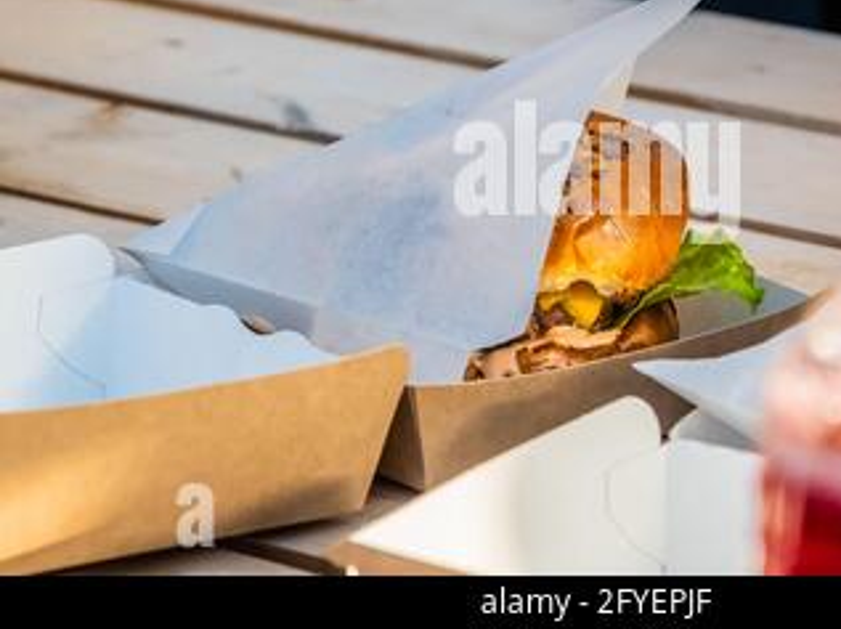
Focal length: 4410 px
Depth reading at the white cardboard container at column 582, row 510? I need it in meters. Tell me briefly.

Depth: 1.17 metres.

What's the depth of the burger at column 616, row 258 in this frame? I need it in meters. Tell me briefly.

It's about 1.29 metres away.

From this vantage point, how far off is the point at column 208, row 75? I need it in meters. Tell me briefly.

The camera is 1.75 metres from the point at column 208, row 75.

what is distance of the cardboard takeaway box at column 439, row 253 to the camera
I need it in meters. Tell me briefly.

1.30 metres.

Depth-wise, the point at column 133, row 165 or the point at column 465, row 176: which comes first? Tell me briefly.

The point at column 465, row 176 is in front.

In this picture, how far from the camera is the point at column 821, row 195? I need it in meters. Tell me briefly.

Close to 1.58 metres.

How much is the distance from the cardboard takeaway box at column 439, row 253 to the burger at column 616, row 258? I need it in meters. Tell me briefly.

About 0.05 metres.

